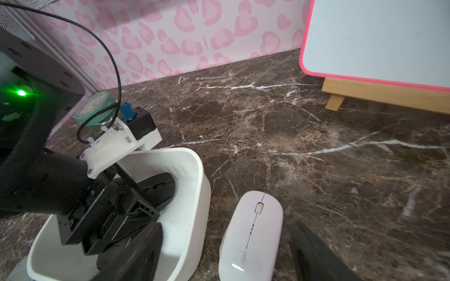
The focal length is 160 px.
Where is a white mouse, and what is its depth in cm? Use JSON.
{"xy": [250, 240], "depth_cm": 17.2}
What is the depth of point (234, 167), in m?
0.268
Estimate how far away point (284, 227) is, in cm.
19.6
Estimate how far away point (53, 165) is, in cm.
15.1
